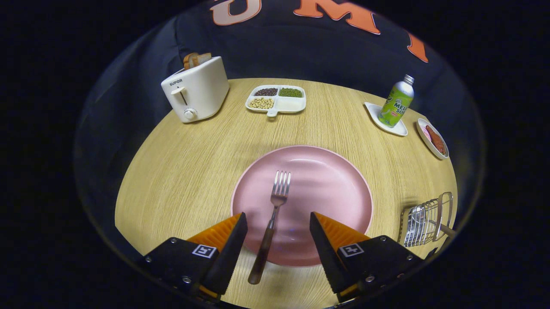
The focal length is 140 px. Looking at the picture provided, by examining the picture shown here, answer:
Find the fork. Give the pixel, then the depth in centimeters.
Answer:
[271,216], 17.8 centimeters

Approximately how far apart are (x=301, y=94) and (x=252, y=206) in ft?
1.134

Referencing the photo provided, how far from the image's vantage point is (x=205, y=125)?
302 mm

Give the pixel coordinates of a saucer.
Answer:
(394, 129)

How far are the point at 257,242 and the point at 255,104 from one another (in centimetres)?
32.9

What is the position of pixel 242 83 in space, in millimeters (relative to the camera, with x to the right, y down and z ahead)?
(-135, -332, 441)

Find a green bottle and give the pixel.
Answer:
(397, 103)

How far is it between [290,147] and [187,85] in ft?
0.863

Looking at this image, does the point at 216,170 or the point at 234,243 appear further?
the point at 216,170

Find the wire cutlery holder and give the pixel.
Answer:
(425,219)

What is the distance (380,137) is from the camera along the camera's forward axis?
275 mm

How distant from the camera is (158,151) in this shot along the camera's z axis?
0.257m

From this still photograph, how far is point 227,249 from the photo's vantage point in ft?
0.245

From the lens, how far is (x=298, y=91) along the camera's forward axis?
0.361 metres

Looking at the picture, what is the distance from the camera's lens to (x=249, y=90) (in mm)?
399

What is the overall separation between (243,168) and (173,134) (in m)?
0.246

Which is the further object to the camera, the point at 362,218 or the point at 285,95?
the point at 285,95

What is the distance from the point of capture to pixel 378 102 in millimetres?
383

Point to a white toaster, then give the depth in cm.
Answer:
(197, 91), 23.1 cm

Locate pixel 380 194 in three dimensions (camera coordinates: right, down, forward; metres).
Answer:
(0.180, 0.069, 0.194)

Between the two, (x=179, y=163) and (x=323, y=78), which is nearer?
(x=179, y=163)

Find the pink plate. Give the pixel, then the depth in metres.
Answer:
[326,188], 0.200 metres

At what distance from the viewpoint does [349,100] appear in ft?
1.215
